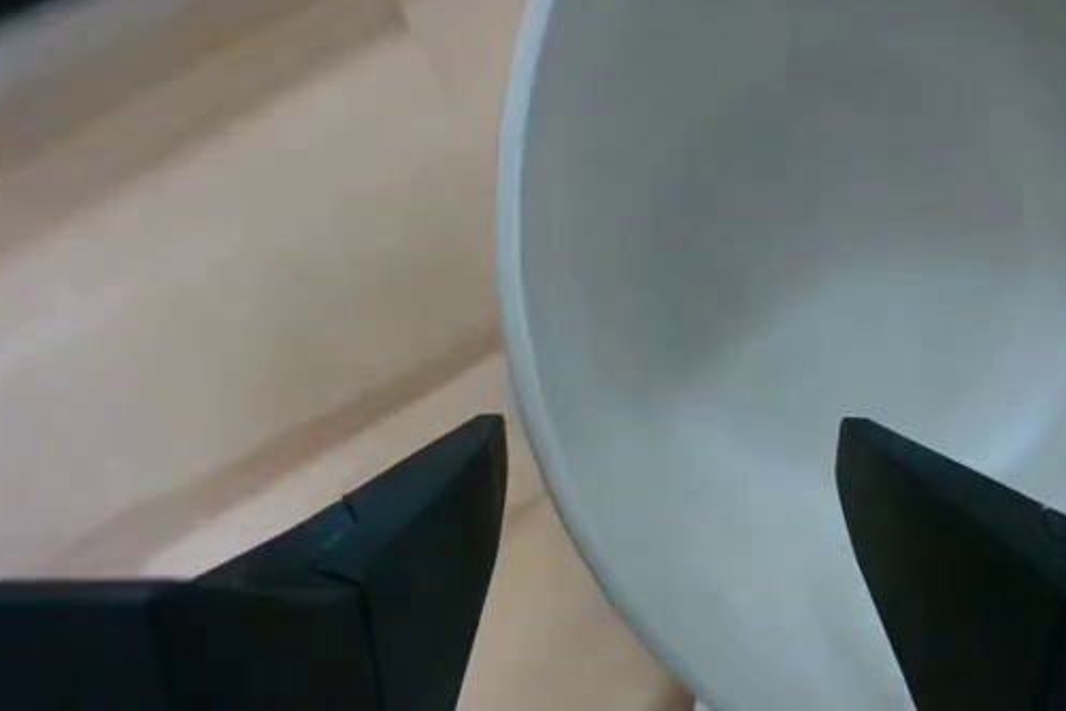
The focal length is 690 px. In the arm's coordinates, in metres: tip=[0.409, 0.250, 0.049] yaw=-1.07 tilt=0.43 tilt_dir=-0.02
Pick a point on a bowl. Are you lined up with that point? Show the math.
Bowl: pixel (828, 265)
Where the gripper would land: (640, 431)
Gap right in the image ~ 0.050 m
Gap up in the image ~ 0.035 m
Image right, in the arm's axes = (cos(yaw), sin(yaw)) = (cos(-1.07), sin(-1.07)) = (0.480, -0.877)
Image up, in the arm's axes = (-sin(yaw), cos(yaw)) = (0.877, 0.480)
Move = gap right * image right + gap up * image up = 0.050 * (0.480, -0.877) + 0.035 * (0.877, 0.480) = (0.055, -0.027) m
New position = tip + move = (0.409, 0.250) + (0.055, -0.027) = (0.464, 0.223) m
Distance to move = sqrt(0.055**2 + (-0.027)**2) = 0.061 m
Lined up (within 0.02 m)? 0.061 >= 0.02, so no
